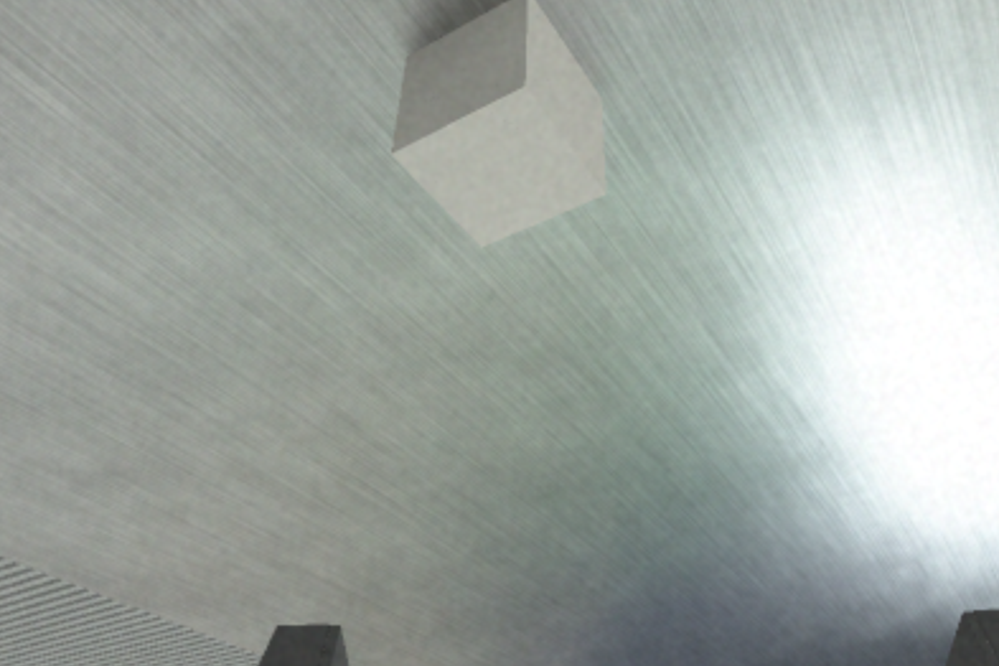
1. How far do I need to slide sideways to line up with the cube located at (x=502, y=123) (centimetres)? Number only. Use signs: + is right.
-1.9
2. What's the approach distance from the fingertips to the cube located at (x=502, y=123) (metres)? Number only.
0.089
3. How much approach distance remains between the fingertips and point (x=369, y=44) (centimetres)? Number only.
11.8
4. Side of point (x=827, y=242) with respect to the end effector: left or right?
right
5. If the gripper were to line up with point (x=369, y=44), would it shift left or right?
left
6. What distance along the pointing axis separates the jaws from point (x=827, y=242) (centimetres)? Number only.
13.8
